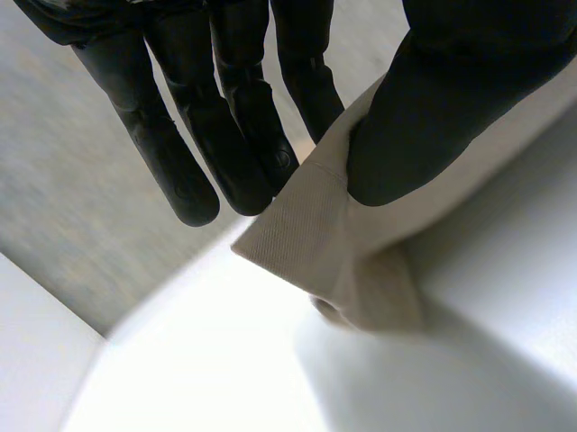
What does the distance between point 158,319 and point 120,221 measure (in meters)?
0.228

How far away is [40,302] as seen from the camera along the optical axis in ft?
2.019

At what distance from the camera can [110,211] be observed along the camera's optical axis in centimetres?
66.3

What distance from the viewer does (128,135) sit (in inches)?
25.30

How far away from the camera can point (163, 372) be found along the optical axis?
0.383m

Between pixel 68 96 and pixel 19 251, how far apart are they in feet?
0.971

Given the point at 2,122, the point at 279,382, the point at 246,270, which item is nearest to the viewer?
the point at 279,382

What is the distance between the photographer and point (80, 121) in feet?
2.032

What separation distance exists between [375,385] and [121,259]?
2.029 feet

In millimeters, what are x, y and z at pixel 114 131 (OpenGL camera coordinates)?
(-317, 158, -636)

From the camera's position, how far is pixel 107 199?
2.156ft

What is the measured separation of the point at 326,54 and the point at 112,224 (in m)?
0.531

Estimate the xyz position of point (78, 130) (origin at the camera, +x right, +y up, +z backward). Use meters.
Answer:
(-0.373, 0.157, -0.622)

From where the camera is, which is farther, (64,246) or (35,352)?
(64,246)

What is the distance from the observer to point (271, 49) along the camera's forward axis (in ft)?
2.191

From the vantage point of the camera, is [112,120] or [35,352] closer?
[35,352]

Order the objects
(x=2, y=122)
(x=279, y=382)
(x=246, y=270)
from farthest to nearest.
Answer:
(x=2, y=122), (x=246, y=270), (x=279, y=382)

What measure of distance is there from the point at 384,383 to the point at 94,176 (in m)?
0.632

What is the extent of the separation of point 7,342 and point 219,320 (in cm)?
34.9

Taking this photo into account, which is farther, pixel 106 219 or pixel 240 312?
pixel 106 219

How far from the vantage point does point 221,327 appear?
379mm

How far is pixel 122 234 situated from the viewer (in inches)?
26.62

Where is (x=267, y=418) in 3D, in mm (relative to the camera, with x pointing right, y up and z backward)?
(-14, -130, -229)
